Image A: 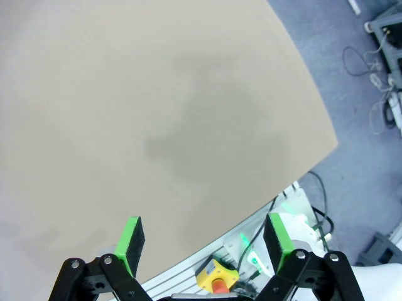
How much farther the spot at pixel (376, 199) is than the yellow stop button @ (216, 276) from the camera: 115.4 cm.
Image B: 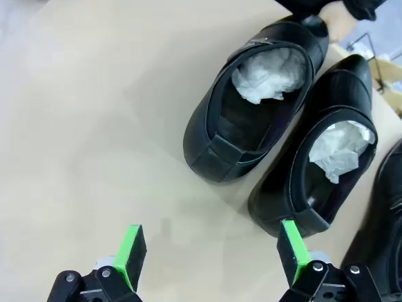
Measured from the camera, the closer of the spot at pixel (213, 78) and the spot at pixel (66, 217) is the spot at pixel (66, 217).
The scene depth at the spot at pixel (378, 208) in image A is 166.9 cm.
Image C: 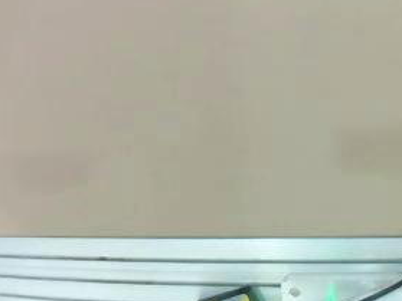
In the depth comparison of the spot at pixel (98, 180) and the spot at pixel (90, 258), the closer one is the spot at pixel (98, 180).
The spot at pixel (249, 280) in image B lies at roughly 24.9 cm from the camera.
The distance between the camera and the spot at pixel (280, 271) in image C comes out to 55.3 cm.
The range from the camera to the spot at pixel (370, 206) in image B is 28.5 cm.
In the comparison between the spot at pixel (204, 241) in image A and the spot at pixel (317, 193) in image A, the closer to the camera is the spot at pixel (204, 241) in image A.
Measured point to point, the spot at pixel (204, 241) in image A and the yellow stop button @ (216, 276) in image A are 18.0 cm apart.
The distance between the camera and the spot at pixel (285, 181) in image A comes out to 37.4 cm.
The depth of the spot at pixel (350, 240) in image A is 167.0 cm.
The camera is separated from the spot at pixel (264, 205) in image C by 39.2 cm.
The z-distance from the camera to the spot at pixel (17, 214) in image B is 22.6 cm.
